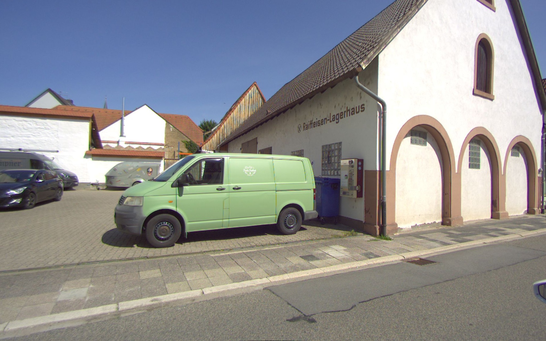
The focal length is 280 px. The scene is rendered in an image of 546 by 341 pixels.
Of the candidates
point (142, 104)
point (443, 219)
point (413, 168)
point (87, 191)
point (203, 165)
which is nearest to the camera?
point (203, 165)

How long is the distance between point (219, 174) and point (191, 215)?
3.57 ft

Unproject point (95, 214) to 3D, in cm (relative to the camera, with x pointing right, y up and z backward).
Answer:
(-591, -133, -921)

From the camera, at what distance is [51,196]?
1291cm

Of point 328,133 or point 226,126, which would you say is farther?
point 226,126

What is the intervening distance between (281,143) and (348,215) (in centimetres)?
572

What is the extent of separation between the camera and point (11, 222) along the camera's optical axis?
25.2ft

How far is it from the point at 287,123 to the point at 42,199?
38.7 feet

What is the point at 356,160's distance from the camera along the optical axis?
7.55 metres

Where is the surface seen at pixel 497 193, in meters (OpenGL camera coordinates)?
(8.55, -0.77, -10.77)

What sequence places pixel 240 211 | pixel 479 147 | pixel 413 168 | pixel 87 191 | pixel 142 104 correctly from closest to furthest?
1. pixel 240 211
2. pixel 413 168
3. pixel 479 147
4. pixel 87 191
5. pixel 142 104

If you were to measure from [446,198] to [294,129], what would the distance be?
5.95 m

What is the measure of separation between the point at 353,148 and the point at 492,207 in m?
6.80

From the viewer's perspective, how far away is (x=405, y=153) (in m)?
8.15

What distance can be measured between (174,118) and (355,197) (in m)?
38.7

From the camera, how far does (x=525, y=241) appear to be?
6645mm

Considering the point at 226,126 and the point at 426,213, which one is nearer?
the point at 426,213

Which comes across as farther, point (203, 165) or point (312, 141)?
point (312, 141)

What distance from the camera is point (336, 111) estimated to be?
28.6 ft

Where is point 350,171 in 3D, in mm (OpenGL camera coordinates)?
(2039, 31, -7567)

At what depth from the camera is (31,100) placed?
43.7 metres

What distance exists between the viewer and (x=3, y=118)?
19762 millimetres

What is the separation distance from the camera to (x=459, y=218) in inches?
363
